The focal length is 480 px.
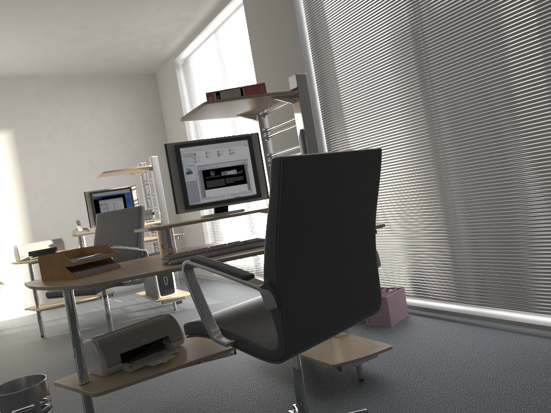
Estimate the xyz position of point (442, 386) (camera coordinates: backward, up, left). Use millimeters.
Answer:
(-2082, -788, -729)

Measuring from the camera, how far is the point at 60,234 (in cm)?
618

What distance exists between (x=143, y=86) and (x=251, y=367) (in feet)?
17.1

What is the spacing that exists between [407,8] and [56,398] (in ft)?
10.3

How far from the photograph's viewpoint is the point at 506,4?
2.44m

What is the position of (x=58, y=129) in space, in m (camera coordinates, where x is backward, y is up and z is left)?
(-6.25, 1.00, 2.84)

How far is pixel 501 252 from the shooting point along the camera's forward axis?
2.69 meters

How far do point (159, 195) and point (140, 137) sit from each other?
7.03 feet

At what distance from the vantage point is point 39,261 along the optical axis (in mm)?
2222

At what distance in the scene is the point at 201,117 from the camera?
2.74 metres

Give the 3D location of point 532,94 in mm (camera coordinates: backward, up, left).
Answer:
(-2402, 562, -1293)

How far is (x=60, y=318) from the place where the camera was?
5.28 metres

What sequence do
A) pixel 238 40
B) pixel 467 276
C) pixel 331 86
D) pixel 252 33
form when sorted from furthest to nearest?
pixel 238 40 > pixel 252 33 > pixel 331 86 > pixel 467 276

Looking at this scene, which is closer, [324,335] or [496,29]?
[324,335]

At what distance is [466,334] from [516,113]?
4.04 feet

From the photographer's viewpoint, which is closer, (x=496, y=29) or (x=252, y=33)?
(x=496, y=29)

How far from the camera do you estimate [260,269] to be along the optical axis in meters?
5.23

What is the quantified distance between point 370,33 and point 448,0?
65cm

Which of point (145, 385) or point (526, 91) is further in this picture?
point (145, 385)

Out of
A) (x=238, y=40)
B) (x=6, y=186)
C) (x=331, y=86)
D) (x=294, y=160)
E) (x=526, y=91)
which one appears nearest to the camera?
(x=294, y=160)

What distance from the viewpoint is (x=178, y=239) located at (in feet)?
22.8

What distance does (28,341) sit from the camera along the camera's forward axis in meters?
4.38

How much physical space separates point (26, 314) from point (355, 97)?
16.0 feet
